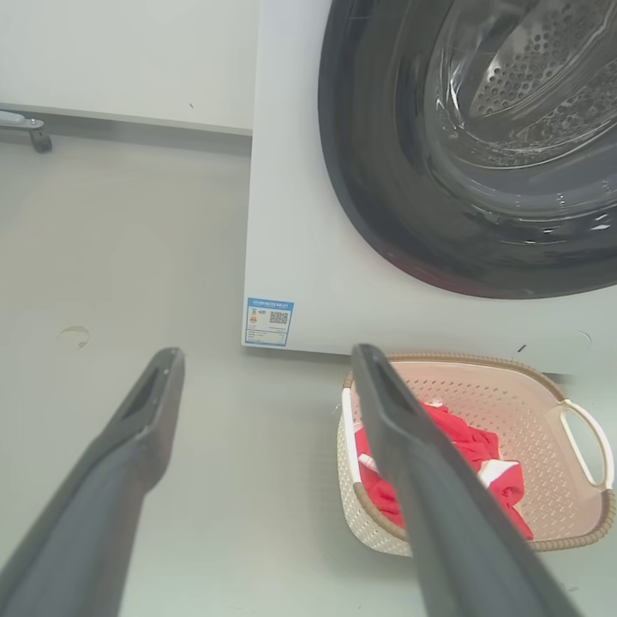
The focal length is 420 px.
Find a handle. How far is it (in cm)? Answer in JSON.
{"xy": [571, 405], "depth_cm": 51.3}
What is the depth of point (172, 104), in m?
1.051
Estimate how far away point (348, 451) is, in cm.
44.6
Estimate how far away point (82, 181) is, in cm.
101.5
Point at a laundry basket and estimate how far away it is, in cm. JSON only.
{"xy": [494, 392], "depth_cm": 58.9}
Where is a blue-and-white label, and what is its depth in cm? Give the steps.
Location: (266, 311)
Endpoints: (246, 320), (289, 325)
Span in pixels = √((289 - 246)² + (325 - 320)²) = 43 px
Physical span ≈ 6.6 cm
Distance from the camera = focal length × physical span / span in pixels = 420 × 6.6 / 43 = 64.5 cm
